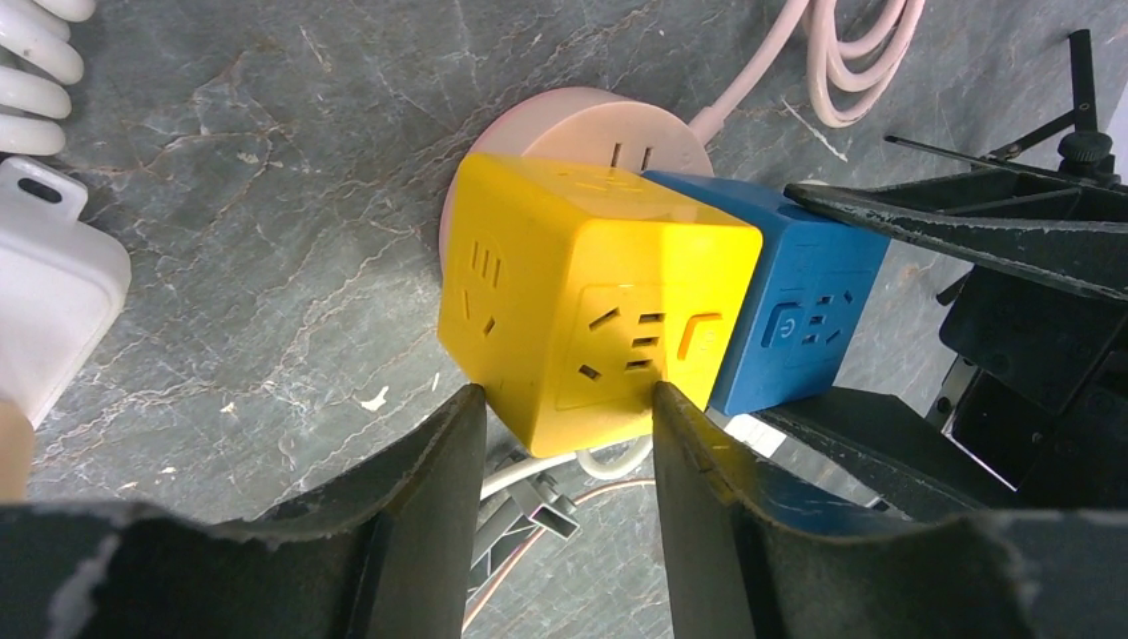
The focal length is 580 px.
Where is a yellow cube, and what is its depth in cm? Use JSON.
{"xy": [597, 276], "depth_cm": 11.9}
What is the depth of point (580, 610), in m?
0.349
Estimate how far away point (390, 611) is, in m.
0.069
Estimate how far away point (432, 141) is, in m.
0.177
